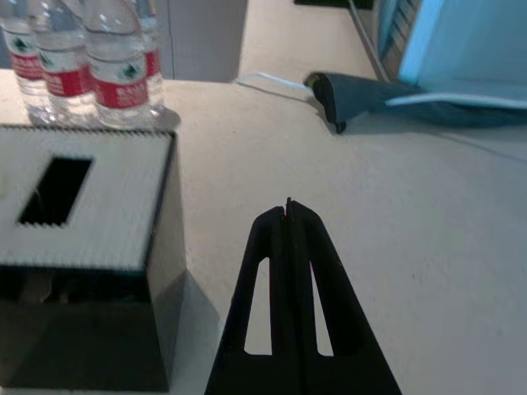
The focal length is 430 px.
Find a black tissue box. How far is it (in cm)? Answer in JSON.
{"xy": [43, 253], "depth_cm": 22.3}
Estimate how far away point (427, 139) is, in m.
0.592
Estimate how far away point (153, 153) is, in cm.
29.1
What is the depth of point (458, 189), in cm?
51.9
